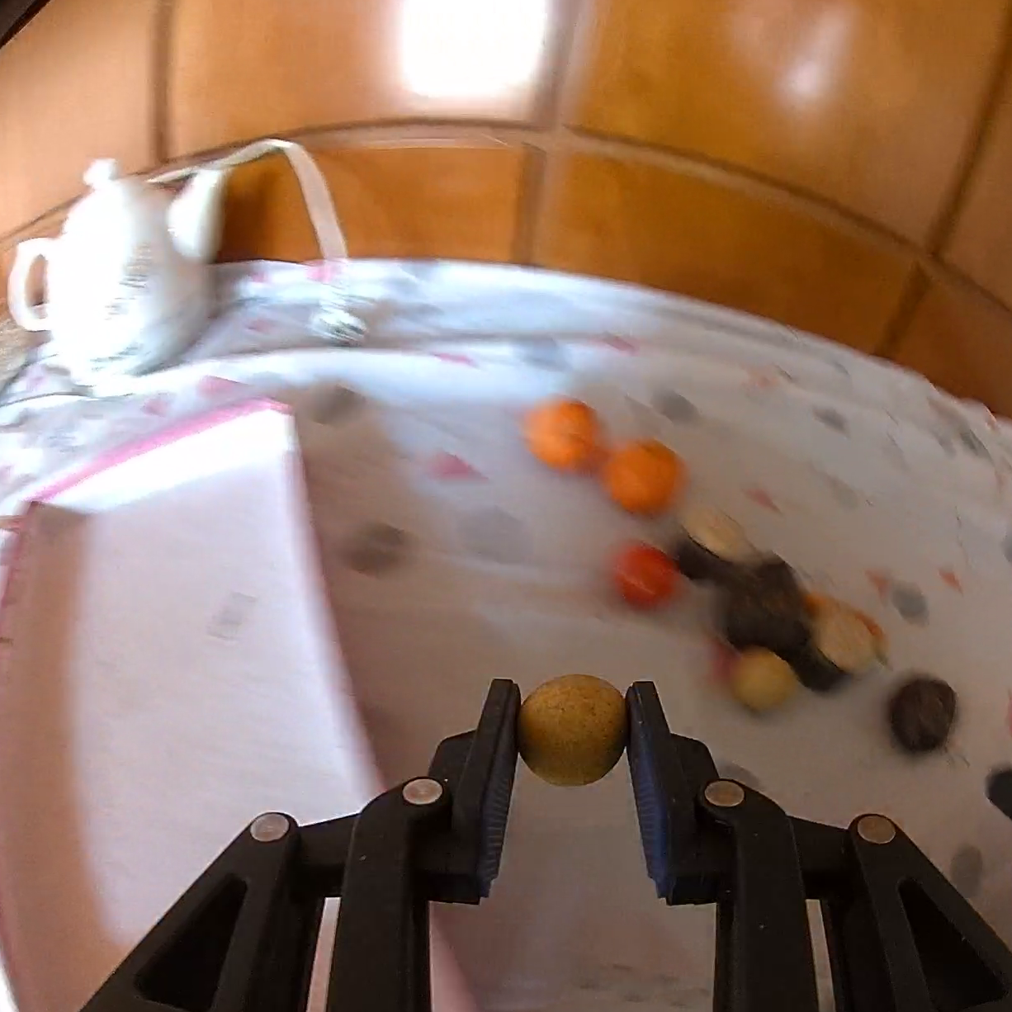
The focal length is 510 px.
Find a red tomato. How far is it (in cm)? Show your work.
Position in the image: (645, 573)
Edge pixels: (630, 545), (660, 603)
Size in pixels = √((660 − 630)² + (603 − 545)²) = 65 px
Actual size ≈ 2.9 cm
Depth = focal length × actual size / size in pixels = 510 × 2.9 / 65 = 22.8 cm
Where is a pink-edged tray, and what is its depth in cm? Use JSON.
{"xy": [167, 696], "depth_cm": 15.3}
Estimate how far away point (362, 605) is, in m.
0.20
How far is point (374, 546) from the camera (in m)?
0.22
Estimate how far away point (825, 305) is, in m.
0.41
